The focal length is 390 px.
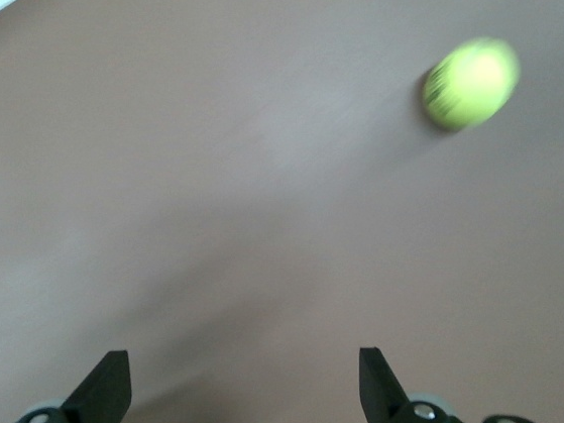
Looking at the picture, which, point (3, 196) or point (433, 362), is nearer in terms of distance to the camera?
point (3, 196)

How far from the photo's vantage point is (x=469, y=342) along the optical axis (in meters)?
0.42

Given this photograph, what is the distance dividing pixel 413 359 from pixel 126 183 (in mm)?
349

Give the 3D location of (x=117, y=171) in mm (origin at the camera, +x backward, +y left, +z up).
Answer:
(-374, 160, 39)

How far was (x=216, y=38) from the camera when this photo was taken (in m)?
0.37

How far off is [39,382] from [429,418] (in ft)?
1.38

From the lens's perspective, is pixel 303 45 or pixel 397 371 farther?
pixel 397 371

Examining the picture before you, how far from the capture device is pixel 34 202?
369 mm

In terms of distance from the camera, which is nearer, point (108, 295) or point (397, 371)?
point (108, 295)

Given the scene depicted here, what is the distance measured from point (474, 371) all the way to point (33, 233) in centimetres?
47.9

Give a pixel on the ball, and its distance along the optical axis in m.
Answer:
(471, 83), 0.337 m

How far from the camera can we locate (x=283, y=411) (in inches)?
16.19

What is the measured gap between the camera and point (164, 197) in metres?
0.38

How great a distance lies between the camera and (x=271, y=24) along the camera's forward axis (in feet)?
1.23

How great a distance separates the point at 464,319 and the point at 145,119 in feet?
1.27

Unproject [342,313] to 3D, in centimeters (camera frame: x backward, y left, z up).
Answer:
(-40.7, -6.3, -10.6)

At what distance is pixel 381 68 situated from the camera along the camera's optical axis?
15.23 inches

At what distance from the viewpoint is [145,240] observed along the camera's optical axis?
1.255ft
